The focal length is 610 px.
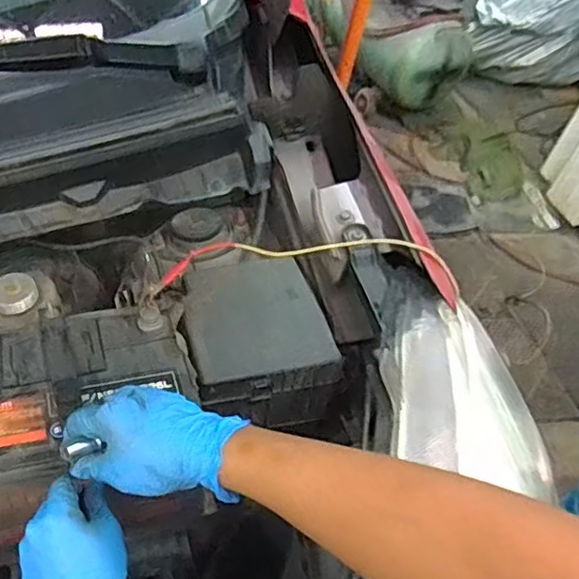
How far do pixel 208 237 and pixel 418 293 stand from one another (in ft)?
0.874

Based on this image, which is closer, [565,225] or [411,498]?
[411,498]

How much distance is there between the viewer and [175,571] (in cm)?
65.9

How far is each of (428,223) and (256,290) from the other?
200.6 cm

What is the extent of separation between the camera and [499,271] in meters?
2.466

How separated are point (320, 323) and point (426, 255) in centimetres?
11.5

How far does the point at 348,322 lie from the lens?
26.85 inches

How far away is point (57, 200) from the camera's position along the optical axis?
2.211 feet

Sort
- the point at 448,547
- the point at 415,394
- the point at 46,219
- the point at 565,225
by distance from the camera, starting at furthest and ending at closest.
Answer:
the point at 565,225
the point at 46,219
the point at 415,394
the point at 448,547

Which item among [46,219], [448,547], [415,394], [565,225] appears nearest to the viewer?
[448,547]

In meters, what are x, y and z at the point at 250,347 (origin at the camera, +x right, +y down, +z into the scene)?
(-0.043, 0.061, 0.605)

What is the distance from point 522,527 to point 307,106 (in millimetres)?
557

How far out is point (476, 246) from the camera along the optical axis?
2583 millimetres

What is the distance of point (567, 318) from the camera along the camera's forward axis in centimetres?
221.1

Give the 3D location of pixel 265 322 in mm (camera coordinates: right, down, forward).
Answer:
(-31, 37, 623)

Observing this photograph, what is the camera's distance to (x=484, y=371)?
574 mm

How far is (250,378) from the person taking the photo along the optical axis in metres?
0.591

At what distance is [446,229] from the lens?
2.616 m

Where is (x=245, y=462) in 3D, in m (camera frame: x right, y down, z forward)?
(-0.031, 0.116, 0.392)

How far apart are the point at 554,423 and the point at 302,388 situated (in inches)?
64.53

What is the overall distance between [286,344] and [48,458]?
0.255m

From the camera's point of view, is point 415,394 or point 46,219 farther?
point 46,219
